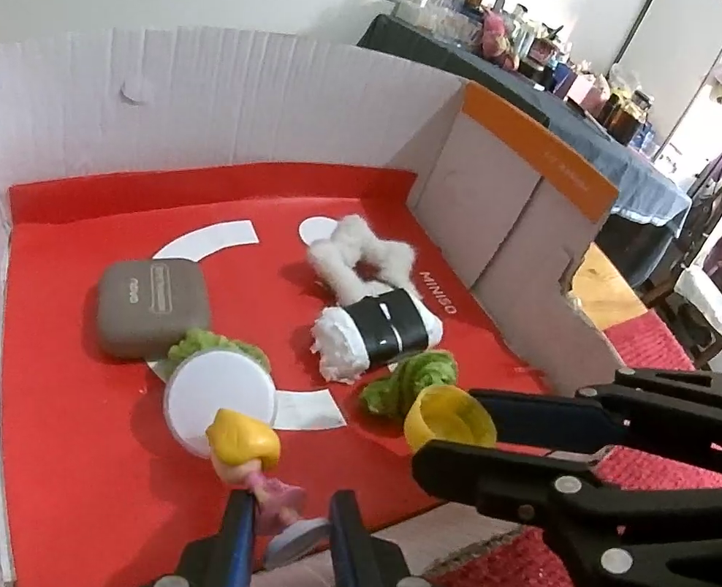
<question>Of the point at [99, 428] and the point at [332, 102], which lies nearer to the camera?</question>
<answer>the point at [99, 428]</answer>
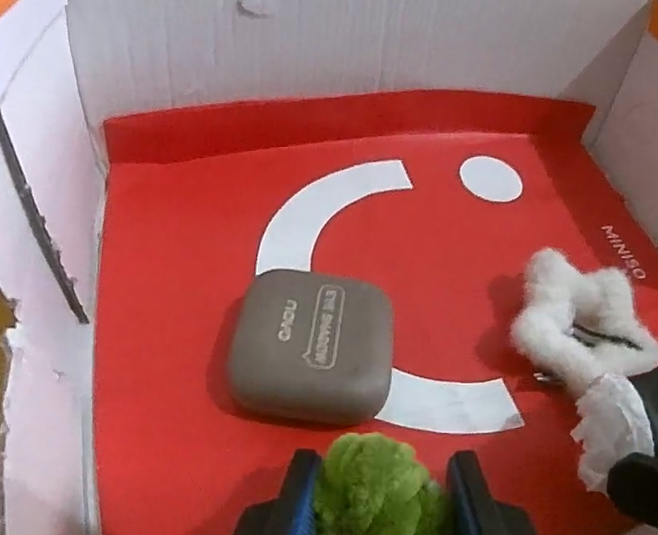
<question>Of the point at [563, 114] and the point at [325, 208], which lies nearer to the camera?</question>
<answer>the point at [325, 208]</answer>
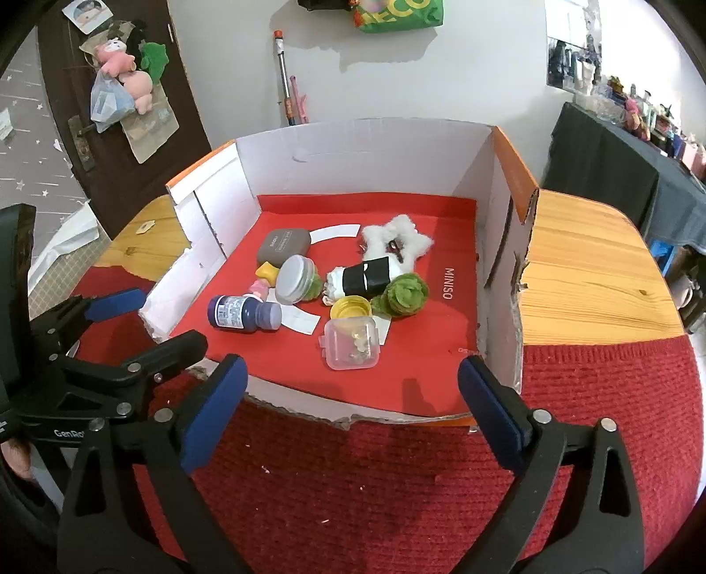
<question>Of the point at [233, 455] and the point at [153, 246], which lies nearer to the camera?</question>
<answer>the point at [233, 455]</answer>
